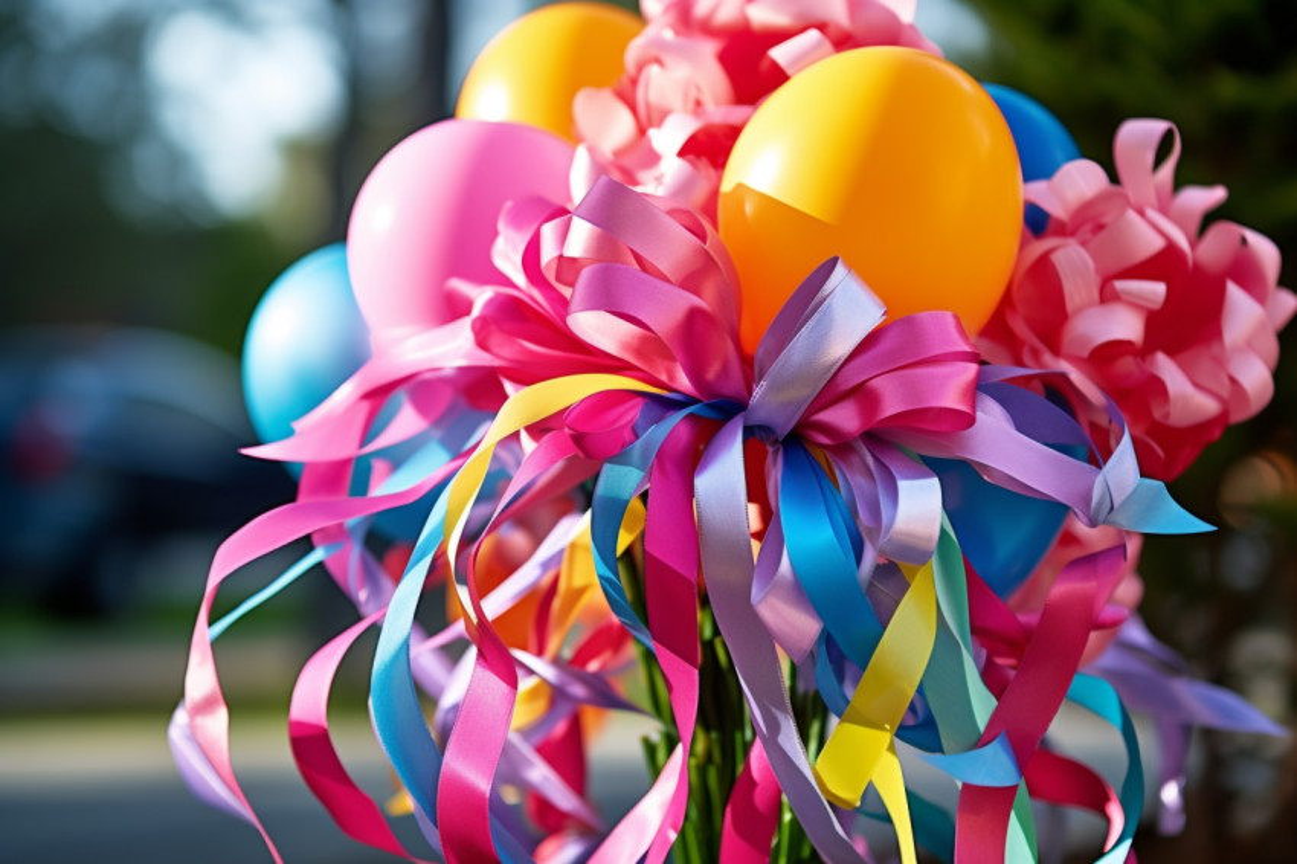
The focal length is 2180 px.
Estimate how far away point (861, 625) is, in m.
0.92
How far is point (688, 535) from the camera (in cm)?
94.4
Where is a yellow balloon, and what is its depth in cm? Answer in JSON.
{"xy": [875, 188], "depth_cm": 94.5}
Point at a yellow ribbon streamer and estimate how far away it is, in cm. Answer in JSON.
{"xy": [882, 709], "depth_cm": 91.6}
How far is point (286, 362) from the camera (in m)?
1.14
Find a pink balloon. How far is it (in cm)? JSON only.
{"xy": [441, 216], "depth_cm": 105.4}
